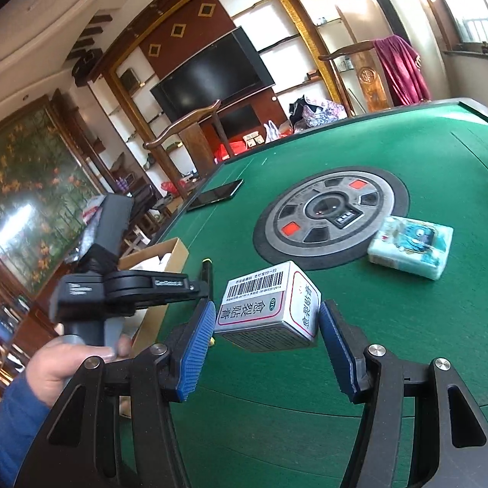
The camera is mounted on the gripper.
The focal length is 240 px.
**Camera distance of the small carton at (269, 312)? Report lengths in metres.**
Around 0.098 metres.

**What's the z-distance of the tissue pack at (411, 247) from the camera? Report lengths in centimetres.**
It's roughly 17.9 centimetres from the lens.

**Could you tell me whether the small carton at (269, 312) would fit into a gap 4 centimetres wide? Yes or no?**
No.

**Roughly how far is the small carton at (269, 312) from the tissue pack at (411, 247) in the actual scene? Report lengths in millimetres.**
152 millimetres

